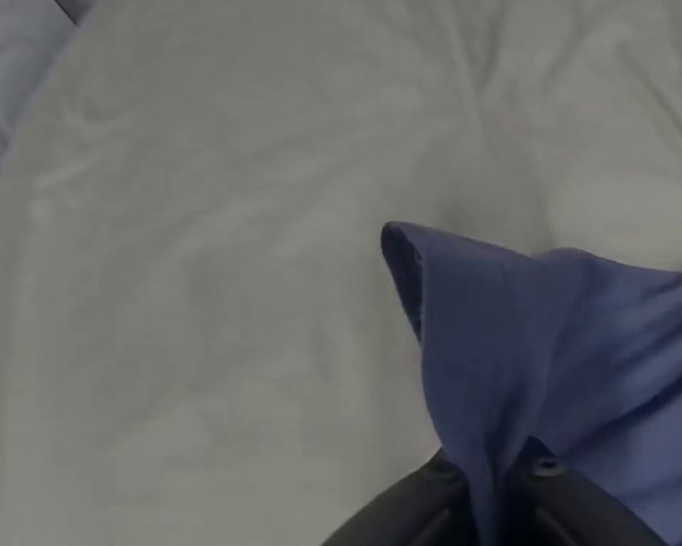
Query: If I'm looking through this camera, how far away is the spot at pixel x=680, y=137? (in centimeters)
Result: ~19.6 cm.
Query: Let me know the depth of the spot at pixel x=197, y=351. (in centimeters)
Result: ~28.7 cm.
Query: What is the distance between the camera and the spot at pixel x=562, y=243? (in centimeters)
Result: ~20.7 cm.
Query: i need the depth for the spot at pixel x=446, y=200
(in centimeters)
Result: ~24.4 cm.
